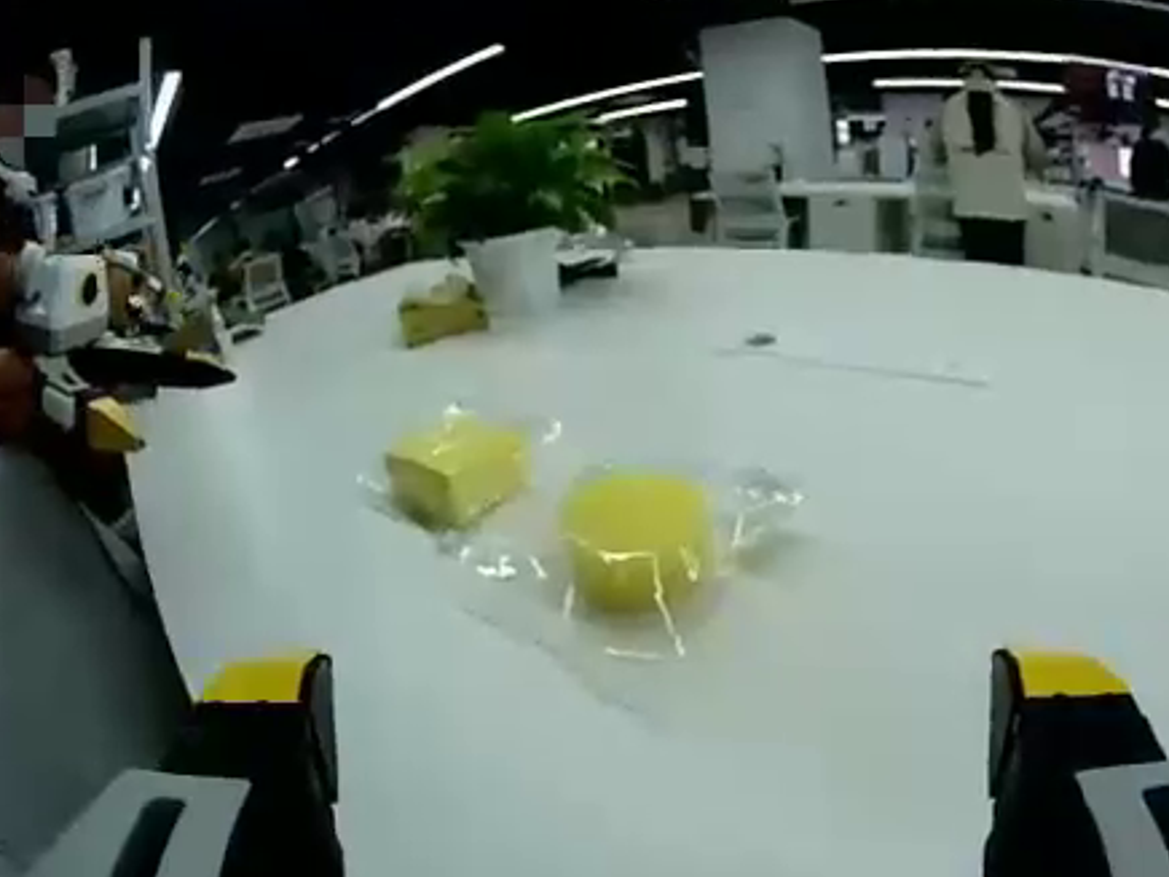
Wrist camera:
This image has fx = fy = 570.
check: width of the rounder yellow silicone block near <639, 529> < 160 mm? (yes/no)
Yes

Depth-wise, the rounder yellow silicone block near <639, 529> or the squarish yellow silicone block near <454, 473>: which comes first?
rounder yellow silicone block

